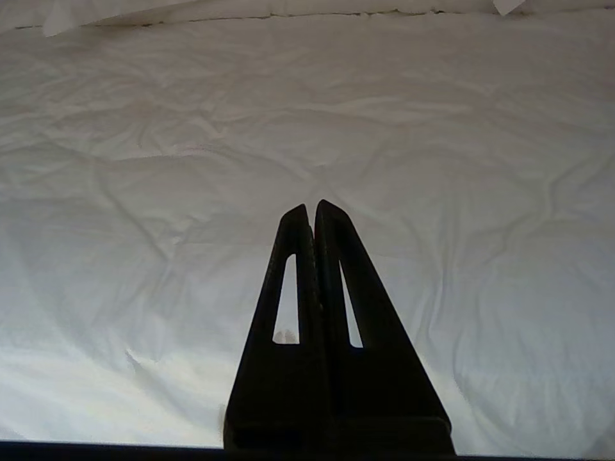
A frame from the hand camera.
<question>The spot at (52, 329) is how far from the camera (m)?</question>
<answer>About 0.401 m from the camera.</answer>
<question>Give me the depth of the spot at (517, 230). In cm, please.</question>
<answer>50.1 cm, roughly.</answer>
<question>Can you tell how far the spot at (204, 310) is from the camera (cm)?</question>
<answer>The depth is 41.1 cm.</answer>
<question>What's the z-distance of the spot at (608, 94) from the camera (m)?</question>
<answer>Around 0.766 m.</answer>
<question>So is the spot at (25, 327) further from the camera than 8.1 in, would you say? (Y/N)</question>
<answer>Y</answer>
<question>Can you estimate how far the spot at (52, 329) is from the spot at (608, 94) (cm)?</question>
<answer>Around 93.1 cm.</answer>
